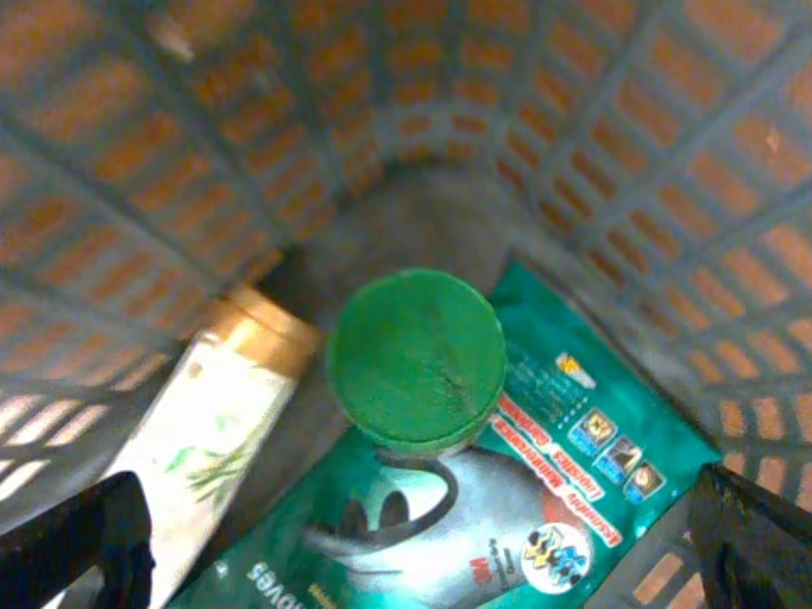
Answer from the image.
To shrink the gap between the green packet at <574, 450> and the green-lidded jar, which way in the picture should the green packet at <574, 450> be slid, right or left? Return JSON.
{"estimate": "left"}
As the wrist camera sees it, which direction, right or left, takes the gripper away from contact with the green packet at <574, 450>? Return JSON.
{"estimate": "left"}
